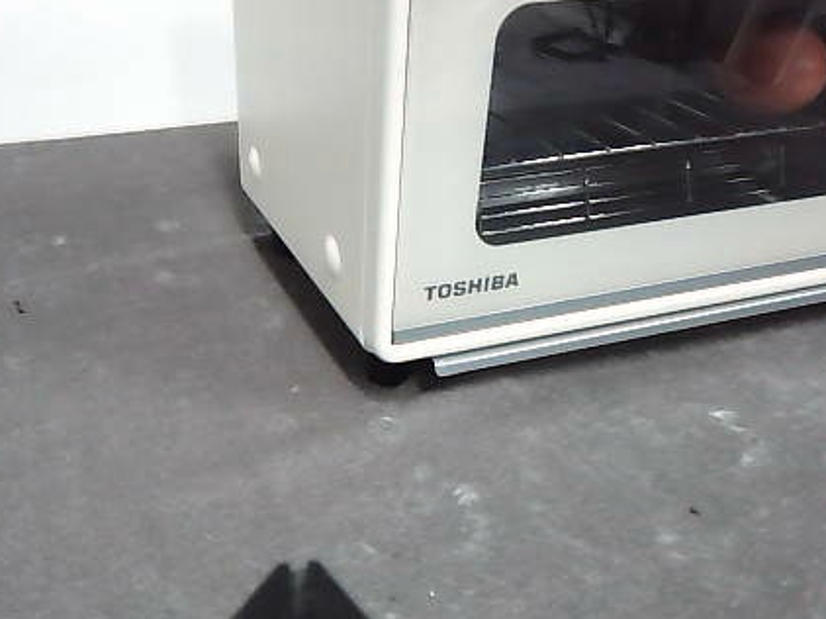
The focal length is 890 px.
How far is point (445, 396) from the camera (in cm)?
38.4
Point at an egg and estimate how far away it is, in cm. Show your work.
Position in the image: (776, 69)
Edges: (775, 26), (775, 114)
Size in pixels = 114 - 26 = 88 px
Real size ~ 3.6 cm
Depth = focal length * real size / size in pixels = 890 * 3.6 / 88 = 36.4 cm
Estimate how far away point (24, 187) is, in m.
0.605
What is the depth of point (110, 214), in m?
0.563
